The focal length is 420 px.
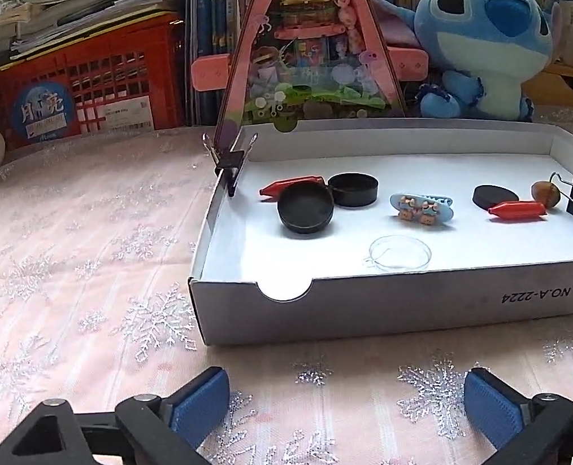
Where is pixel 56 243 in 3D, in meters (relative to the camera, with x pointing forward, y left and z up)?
(0.270, 0.166, -0.004)

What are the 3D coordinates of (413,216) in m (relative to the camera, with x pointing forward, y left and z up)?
(0.251, -0.078, 0.010)

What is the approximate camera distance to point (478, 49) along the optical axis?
335mm

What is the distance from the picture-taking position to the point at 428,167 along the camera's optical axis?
331 millimetres

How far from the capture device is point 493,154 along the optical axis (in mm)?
354

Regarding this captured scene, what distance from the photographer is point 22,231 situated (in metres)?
0.29

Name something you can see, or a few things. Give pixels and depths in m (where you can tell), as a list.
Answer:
- clear dish [399, 253]
- shallow white box [465, 308]: 0.164 m
- red crate [86, 81]: 0.442 m
- pink triangular toy house [304, 30]: 0.351 m

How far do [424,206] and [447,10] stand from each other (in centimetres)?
22.5

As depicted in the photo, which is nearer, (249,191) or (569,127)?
(249,191)

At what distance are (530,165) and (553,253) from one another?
150 millimetres

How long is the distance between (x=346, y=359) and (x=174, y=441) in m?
0.10

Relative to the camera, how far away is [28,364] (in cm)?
17.3

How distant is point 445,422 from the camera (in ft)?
0.44

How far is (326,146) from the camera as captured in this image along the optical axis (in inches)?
14.12

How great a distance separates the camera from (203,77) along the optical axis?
1.294 ft

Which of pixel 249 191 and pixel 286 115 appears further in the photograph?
pixel 286 115

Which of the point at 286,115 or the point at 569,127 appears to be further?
the point at 569,127

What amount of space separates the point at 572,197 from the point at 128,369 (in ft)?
0.98
